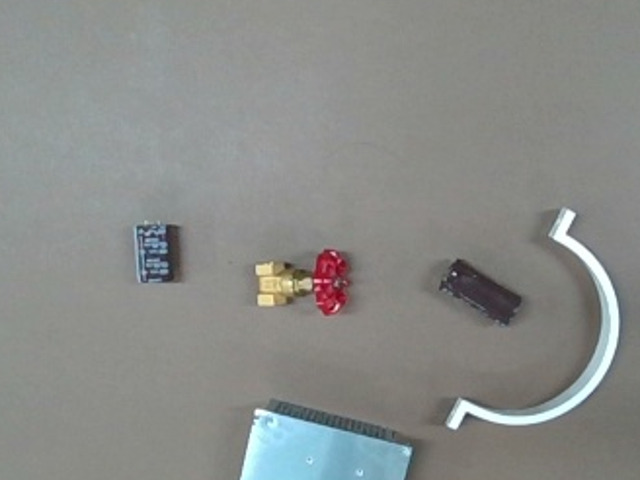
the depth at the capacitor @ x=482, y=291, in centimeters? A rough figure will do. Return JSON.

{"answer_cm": 59}

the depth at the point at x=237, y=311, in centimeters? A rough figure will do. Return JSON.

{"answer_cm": 64}

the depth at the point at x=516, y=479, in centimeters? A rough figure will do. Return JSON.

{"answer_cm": 62}

